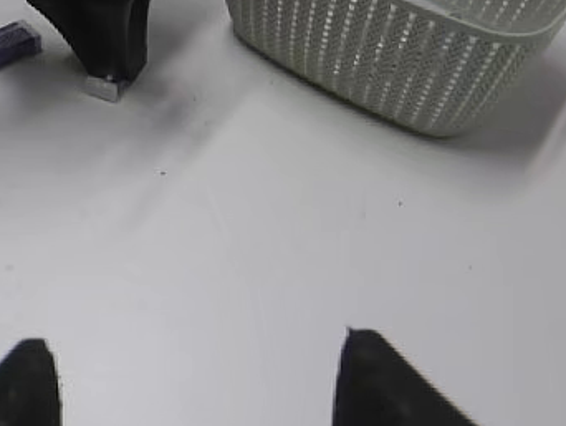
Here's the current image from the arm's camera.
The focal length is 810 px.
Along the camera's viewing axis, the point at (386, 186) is 46.3 cm out.
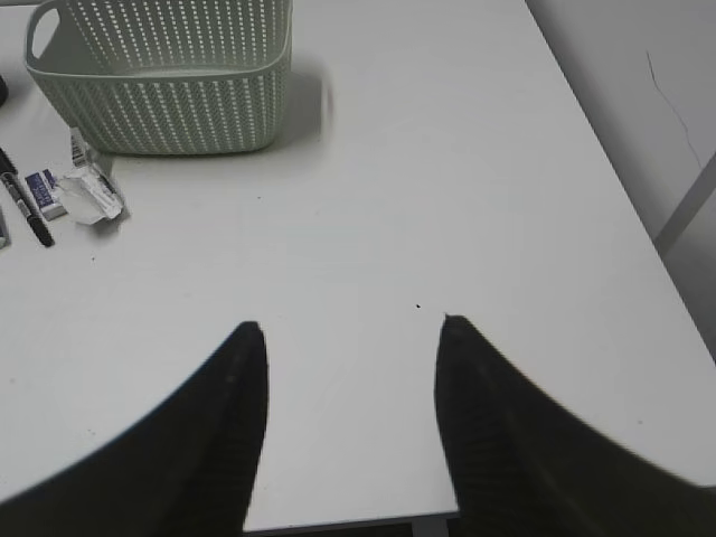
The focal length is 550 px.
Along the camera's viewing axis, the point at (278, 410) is 34.1 cm out.
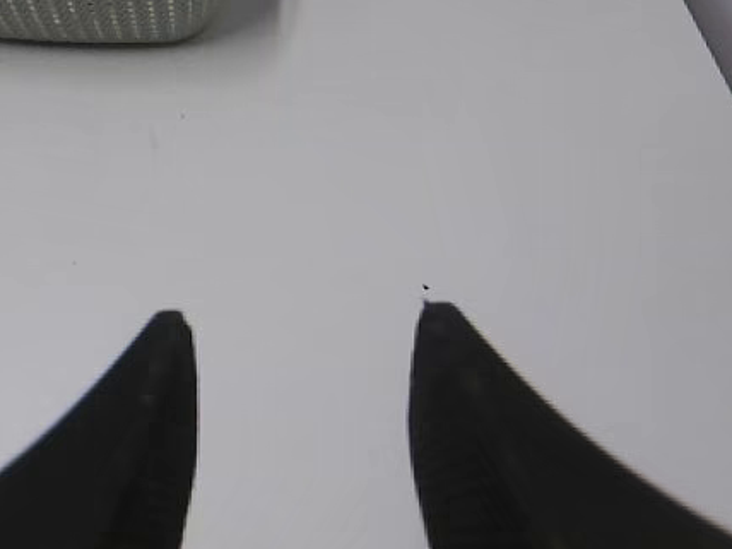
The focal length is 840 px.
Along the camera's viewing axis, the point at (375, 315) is 38.2 cm out.
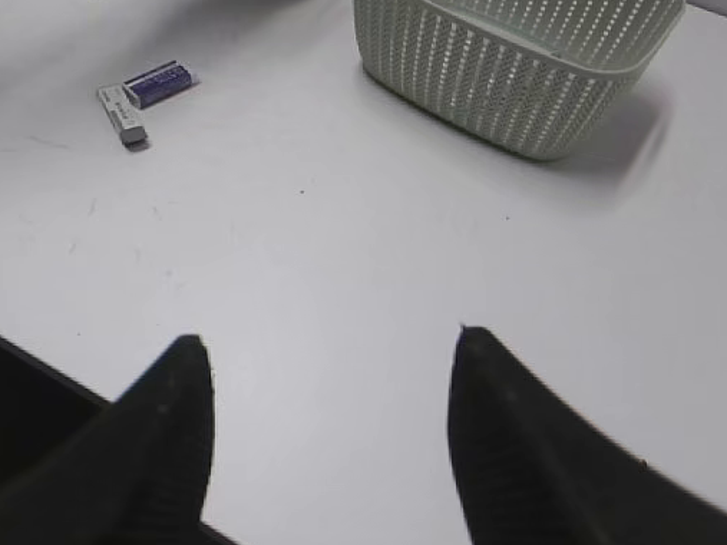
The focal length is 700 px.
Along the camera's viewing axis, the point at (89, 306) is 38.3 cm out.
